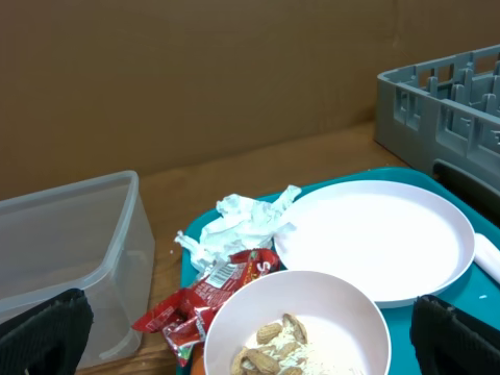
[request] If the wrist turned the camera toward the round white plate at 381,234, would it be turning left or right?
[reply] right
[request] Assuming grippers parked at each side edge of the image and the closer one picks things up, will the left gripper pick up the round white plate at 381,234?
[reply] no
